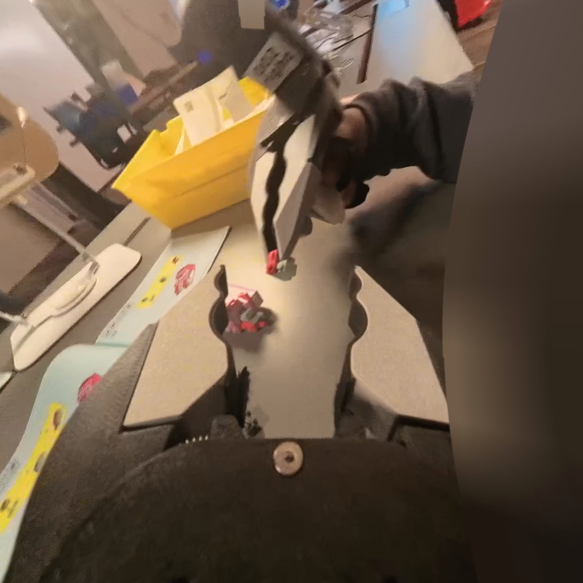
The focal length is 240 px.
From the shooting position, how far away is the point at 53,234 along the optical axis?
326.9cm

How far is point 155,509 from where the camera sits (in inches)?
1.70

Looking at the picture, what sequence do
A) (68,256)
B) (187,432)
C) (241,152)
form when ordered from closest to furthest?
1. (187,432)
2. (241,152)
3. (68,256)

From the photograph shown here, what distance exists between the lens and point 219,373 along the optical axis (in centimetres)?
7.2

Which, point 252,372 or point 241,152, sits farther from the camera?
point 241,152

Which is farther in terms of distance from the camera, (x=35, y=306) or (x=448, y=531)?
(x=35, y=306)

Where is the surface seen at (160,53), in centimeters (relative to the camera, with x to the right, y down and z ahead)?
(-244.3, -442.0, 455.0)

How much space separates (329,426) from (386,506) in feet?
0.397

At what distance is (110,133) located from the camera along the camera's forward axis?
1949 millimetres

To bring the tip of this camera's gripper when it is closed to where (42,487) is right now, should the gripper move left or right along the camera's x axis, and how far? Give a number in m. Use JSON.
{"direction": "left", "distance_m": 0.050}

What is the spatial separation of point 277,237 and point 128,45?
21.452 feet

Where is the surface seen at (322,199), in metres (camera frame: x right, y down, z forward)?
(0.023, -0.068, 0.181)

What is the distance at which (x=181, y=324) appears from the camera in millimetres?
90

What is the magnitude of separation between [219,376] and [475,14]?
12.487 ft

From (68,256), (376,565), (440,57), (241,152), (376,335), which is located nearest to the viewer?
(376,565)

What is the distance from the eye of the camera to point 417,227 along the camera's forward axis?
0.228 metres

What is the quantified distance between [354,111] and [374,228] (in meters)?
0.103

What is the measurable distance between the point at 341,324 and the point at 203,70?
3.769 meters

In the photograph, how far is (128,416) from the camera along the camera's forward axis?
6.1cm

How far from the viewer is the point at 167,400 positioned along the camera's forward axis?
0.212 ft

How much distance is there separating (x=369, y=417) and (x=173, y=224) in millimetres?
449

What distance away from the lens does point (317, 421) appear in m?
0.159

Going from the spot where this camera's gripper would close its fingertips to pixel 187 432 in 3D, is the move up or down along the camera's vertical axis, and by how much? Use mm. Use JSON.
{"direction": "down", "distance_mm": 51}

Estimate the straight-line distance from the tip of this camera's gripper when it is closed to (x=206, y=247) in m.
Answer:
0.236

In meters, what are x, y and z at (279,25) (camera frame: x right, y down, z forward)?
(-0.008, -0.181, 0.167)

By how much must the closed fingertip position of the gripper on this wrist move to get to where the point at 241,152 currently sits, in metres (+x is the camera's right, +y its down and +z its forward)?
(-0.068, -0.174, 0.180)
